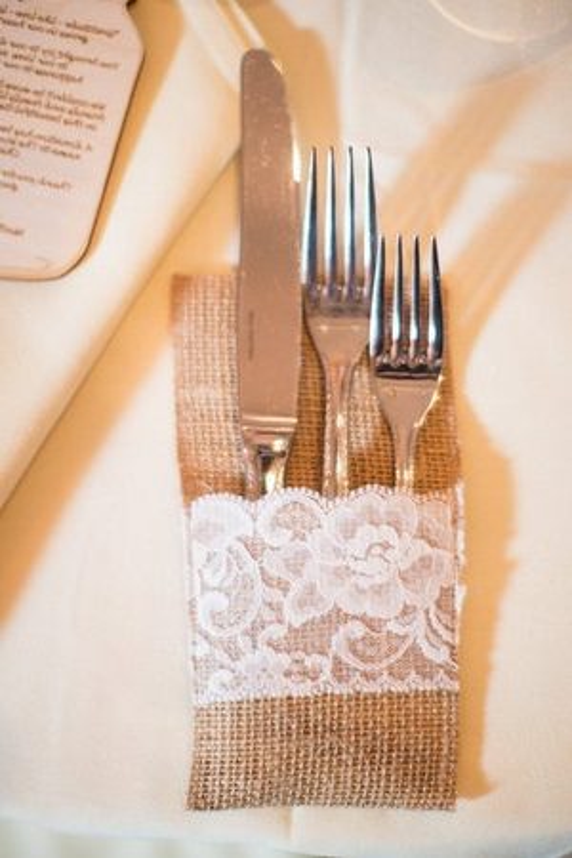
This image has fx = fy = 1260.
The distance from the camera to the silver fork @ [336, 304] is 479 mm.
The distance from the camera to the butter knife is 473 mm.
The distance from the camera to the burlap cutlery pouch is 433 mm.
The distance from the camera to pixel [332, 456] is 460 mm.
